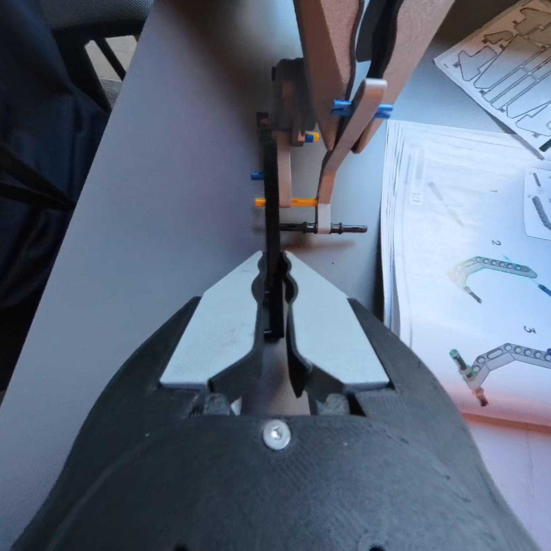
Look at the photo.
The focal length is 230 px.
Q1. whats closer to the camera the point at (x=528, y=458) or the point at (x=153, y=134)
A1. point at (x=528, y=458)

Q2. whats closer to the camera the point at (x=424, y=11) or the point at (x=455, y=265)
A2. point at (x=424, y=11)

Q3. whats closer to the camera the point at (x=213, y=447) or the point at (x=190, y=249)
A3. point at (x=213, y=447)

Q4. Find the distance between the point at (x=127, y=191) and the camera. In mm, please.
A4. 165

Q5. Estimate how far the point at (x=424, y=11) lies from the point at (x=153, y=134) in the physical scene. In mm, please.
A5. 171

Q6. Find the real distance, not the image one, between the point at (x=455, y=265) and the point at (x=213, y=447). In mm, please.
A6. 161

